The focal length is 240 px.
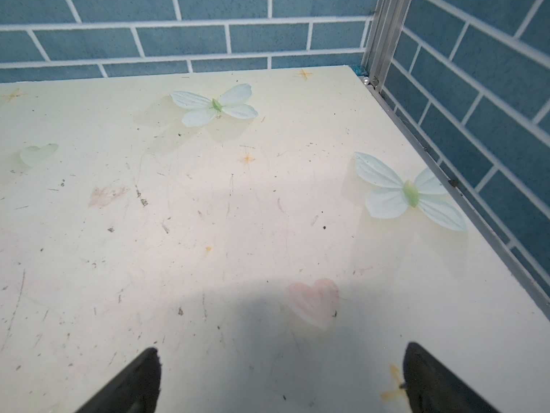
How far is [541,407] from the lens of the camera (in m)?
0.133

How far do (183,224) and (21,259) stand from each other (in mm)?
115

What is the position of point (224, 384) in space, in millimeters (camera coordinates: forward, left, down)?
(135, 29, 94)

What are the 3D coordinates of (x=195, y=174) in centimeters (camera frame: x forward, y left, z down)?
(23.9, 7.6, -2.8)

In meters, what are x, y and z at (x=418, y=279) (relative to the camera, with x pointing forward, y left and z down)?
(0.179, -0.107, 0.051)

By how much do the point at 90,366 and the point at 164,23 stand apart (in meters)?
0.379

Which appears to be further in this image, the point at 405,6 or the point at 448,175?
the point at 405,6

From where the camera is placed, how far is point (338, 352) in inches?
5.78

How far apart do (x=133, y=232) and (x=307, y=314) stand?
5.81 inches

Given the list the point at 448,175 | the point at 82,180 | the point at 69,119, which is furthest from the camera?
the point at 448,175

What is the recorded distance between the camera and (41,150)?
254 millimetres

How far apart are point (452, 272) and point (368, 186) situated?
3.75 inches

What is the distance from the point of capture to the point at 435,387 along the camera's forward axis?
7.0 centimetres

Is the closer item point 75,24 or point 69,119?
point 69,119

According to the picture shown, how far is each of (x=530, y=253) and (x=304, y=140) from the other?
24.7 cm

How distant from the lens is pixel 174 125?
11.34 inches

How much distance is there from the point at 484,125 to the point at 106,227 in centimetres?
38.7

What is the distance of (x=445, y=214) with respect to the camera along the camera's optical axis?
0.720 feet

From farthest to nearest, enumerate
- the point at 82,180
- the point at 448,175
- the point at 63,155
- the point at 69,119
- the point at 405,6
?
1. the point at 405,6
2. the point at 448,175
3. the point at 69,119
4. the point at 63,155
5. the point at 82,180

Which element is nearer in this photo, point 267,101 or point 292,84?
point 267,101

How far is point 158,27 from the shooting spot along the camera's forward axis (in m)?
0.346

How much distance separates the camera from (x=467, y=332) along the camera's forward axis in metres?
0.157

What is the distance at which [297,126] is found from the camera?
0.970 feet
